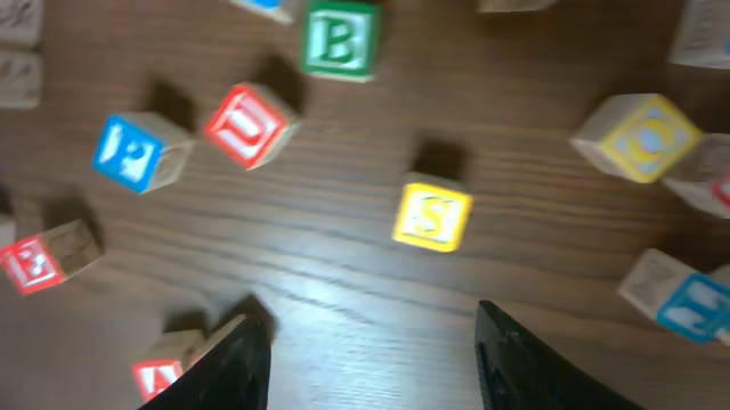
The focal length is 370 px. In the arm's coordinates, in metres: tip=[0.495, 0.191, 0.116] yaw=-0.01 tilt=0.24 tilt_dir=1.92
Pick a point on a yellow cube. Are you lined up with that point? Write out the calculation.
Yellow cube: at (437, 201)
Spot straight below the gripper: (380, 221)
Error right in the picture: about 0.028 m
Error up in the picture: about 0.019 m
Picture right, in the arm's axes = (cos(yaw), sin(yaw)) = (cos(-0.01), sin(-0.01)) = (1.000, -0.010)
Picture up, in the arm's axes = (-sin(yaw), cos(yaw)) = (0.010, 1.000)
Move = error right * picture right + error up * picture up = 0.028 * (1.000, -0.010) + 0.019 * (0.010, 1.000) = (0.028, 0.019) m
Target = tip + move = (0.495, 0.191) + (0.028, 0.019) = (0.523, 0.210) m
Distance to move = sqrt(0.028^2 + 0.019^2) = 0.034 m
Lined up (within 0.02 m)? 0.034 >= 0.02, so no
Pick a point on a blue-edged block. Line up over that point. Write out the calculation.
Blue-edged block: at (692, 313)
Spot straight below the gripper: (380, 221)
Error right in the picture: about 0.153 m
Error up in the picture: about -0.034 m
Picture right, in the arm's axes = (cos(yaw), sin(yaw)) = (cos(-0.01), sin(-0.01)) = (1.000, -0.010)
Picture up, in the arm's axes = (-sin(yaw), cos(yaw)) = (0.010, 1.000)
Move = error right * picture right + error up * picture up = 0.153 * (1.000, -0.010) + (-0.034) * (0.010, 1.000) = (0.153, -0.036) m
Target = tip + move = (0.495, 0.191) + (0.153, -0.036) = (0.648, 0.155) m
Distance to move = sqrt(0.153^2 + (-0.036)^2) = 0.157 m
Lined up to begin with (within 0.02 m)? 0.157 >= 0.02, so no
